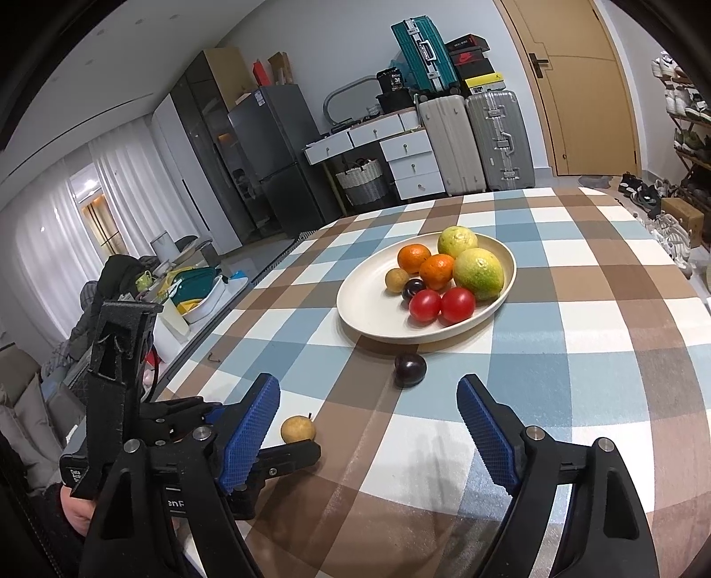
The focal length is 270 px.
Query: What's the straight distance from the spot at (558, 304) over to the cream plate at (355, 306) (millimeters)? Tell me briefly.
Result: ~220 millimetres
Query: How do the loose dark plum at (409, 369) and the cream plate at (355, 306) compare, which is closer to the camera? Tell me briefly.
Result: The loose dark plum is the nearer one.
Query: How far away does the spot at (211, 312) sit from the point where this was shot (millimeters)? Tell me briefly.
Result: The camera is 819 millimetres from the spot at (211, 312).
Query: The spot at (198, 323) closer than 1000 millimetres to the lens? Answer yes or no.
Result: Yes
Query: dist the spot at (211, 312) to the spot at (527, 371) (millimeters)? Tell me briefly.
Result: Roughly 916 millimetres.
